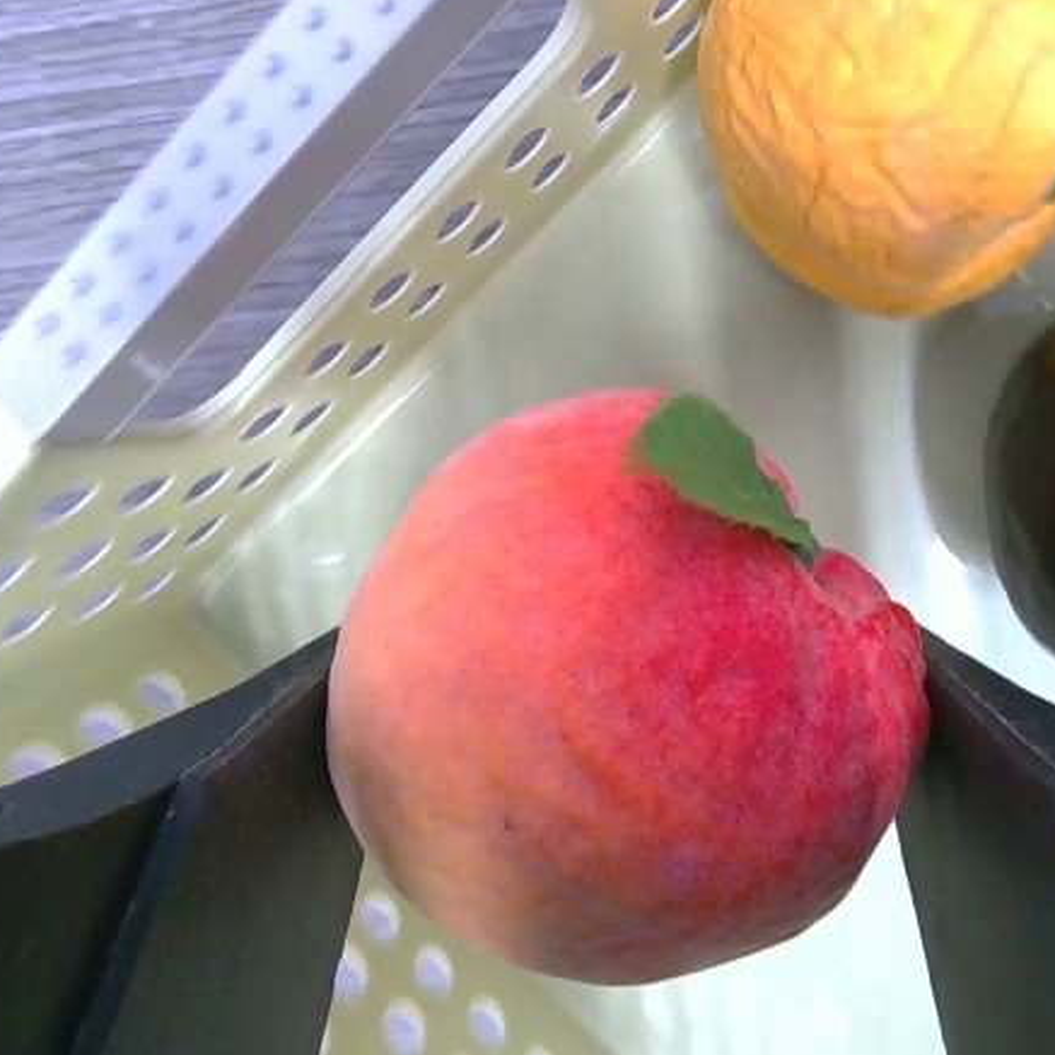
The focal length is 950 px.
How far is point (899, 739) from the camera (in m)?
0.107
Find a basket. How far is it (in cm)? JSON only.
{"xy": [153, 563], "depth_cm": 16.1}
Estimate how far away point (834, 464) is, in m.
0.179
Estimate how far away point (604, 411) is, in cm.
11.3
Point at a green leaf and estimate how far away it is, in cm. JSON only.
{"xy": [689, 440], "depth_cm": 10.6}
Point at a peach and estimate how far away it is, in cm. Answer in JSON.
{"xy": [628, 730], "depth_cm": 9.2}
